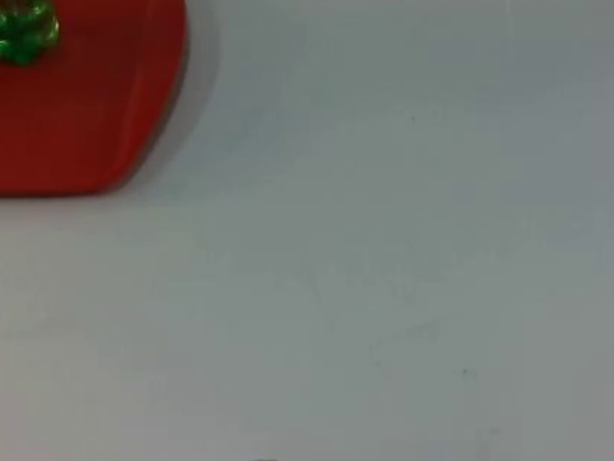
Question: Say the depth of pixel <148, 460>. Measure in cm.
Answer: 43 cm

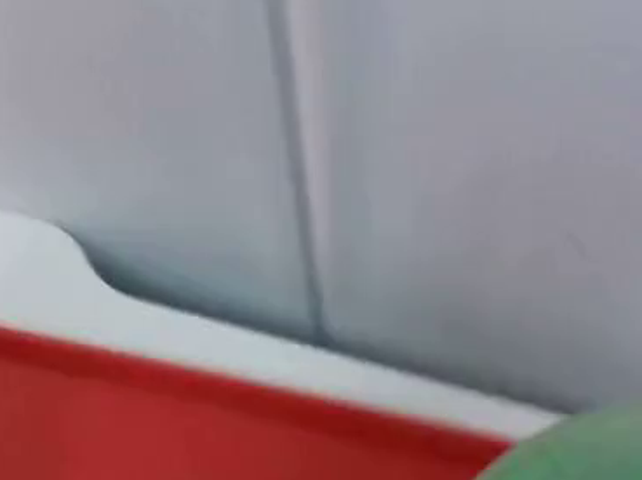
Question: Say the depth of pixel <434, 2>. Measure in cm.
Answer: 32 cm

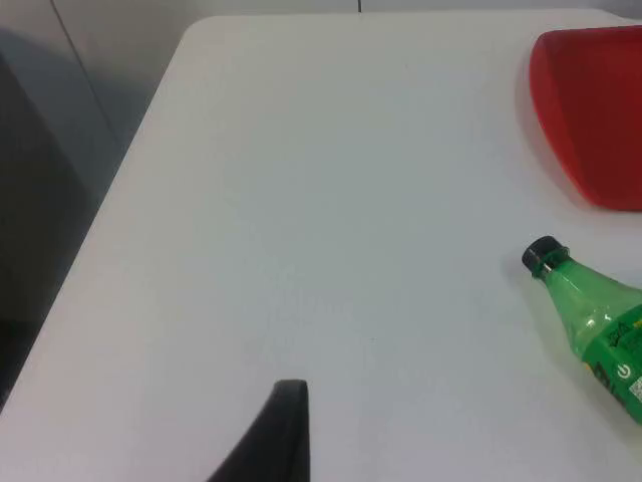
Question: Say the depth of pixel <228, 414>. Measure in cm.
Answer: 43 cm

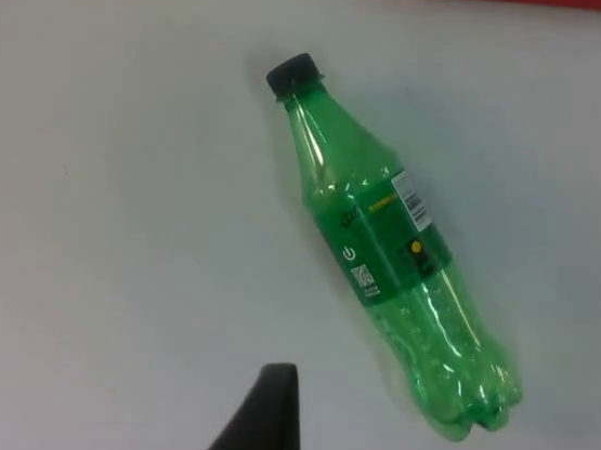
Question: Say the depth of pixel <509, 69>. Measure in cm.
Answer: 45 cm

